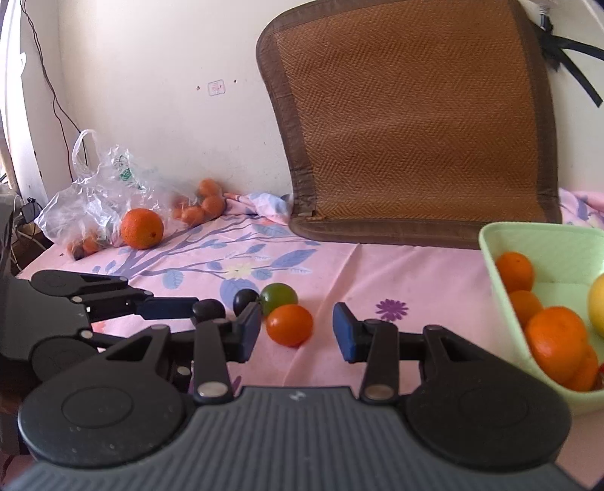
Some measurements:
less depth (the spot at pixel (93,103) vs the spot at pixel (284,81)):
the spot at pixel (284,81)
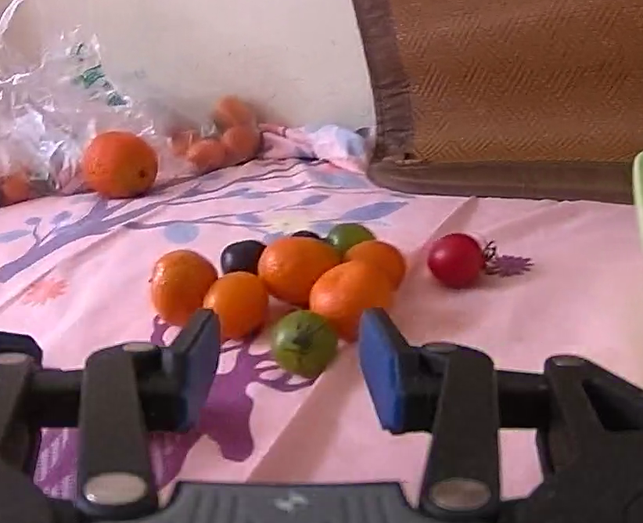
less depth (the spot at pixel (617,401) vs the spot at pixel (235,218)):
the spot at pixel (617,401)
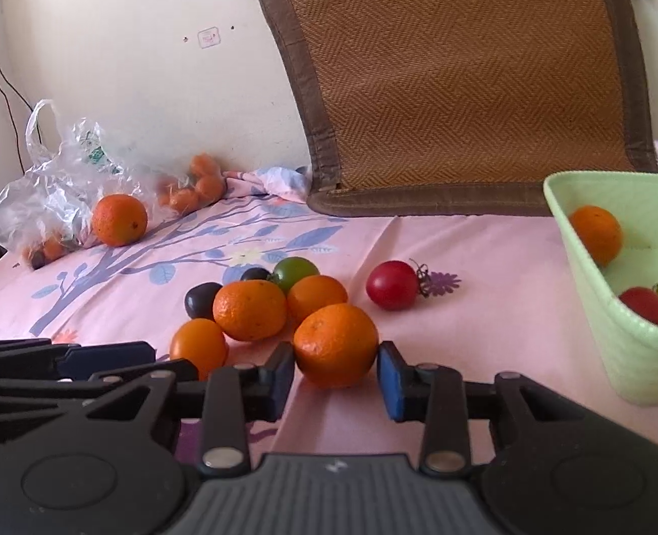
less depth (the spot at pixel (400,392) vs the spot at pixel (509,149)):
the spot at pixel (400,392)
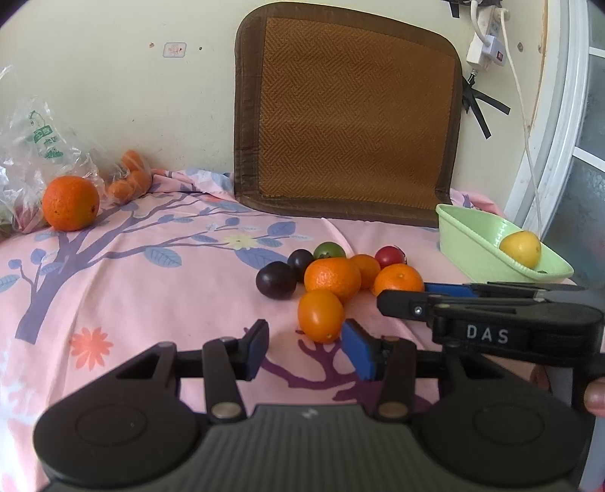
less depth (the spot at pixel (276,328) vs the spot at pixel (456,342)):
the spot at pixel (456,342)
